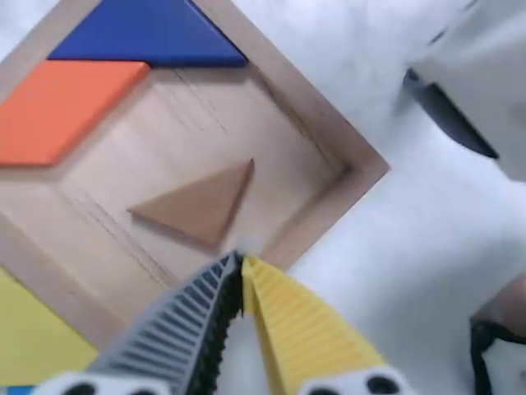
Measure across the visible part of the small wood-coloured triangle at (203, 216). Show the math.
True size: about 2.7 cm
Edges: (190, 183), (216, 248)
Apparent size = sqrt((216 - 190)^2 + (248 - 183)^2) = 70 px
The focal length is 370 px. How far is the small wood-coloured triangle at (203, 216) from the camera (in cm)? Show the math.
Depth = focal length * true size / apparent size = 370 * 2.7 / 70 = 14.3 cm
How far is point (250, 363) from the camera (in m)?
0.146
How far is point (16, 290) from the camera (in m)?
0.132
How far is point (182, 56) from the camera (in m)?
0.130
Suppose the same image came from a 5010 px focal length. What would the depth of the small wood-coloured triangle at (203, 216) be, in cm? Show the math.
Depth = focal length * true size / apparent size = 5010 * 2.7 / 70 = 193.2 cm
